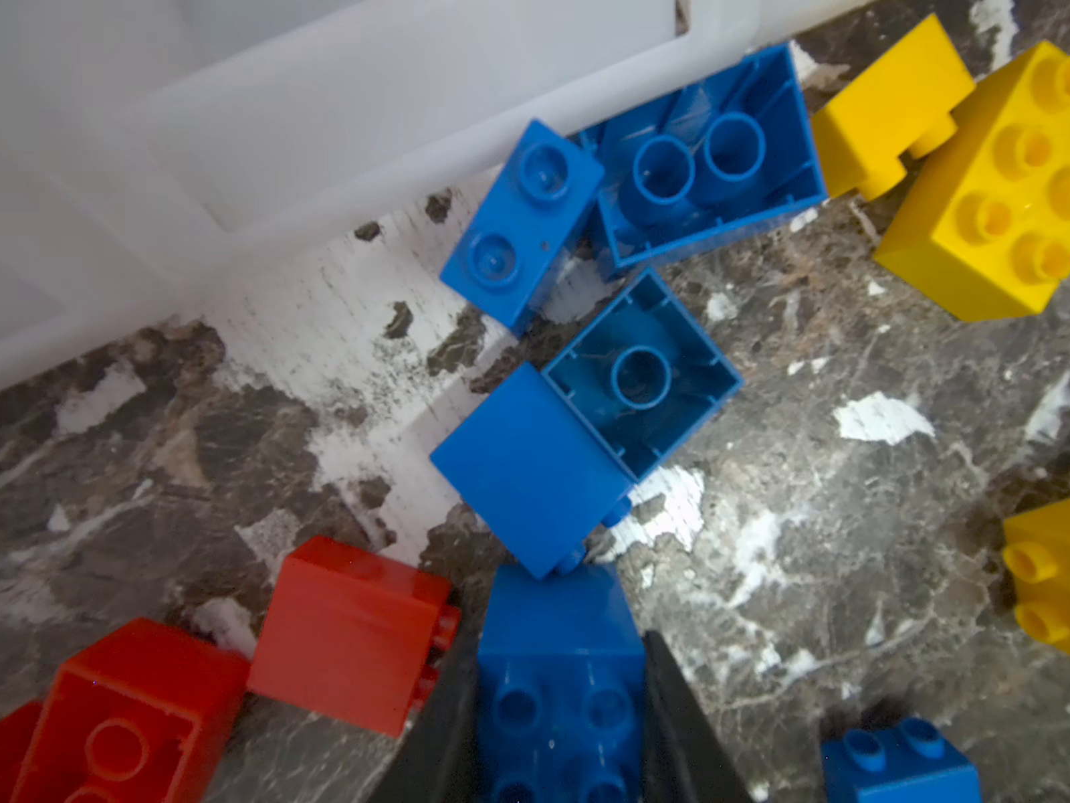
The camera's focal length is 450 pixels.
For an observer way out past the blue lego at (509, 255) and the studded blue brick at (897, 765), facing the camera, which would be the foreground object, the studded blue brick at (897, 765) or the blue lego at (509, 255)?
the studded blue brick

In the OpenGL convention, where the camera looks down the negative z axis, which object has the more negative z value, the blue lego at (509, 255) or the studded blue brick at (897, 765)?
the studded blue brick

Suppose the gripper picks items starting from the bottom of the frame and working up. Which of the blue lego at (509, 255) or the studded blue brick at (897, 765) does it pick second?
the blue lego

If the robot finishes with the studded blue brick at (897, 765) and moves on to the red lego at (358, 617), is its sideways motion in the image to the left or right?
left

To make the red lego at (358, 617)'s bounding box enclose the studded blue brick at (897, 765) as well, do you extend it on the left or right side?
right

